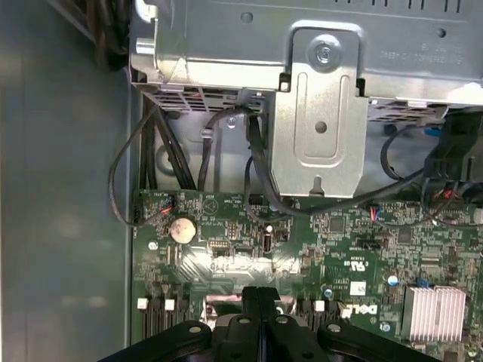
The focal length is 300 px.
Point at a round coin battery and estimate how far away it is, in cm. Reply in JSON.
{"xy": [181, 228], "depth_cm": 23.4}
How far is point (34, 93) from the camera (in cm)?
11.6
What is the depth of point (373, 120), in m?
0.24
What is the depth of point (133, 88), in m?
0.23
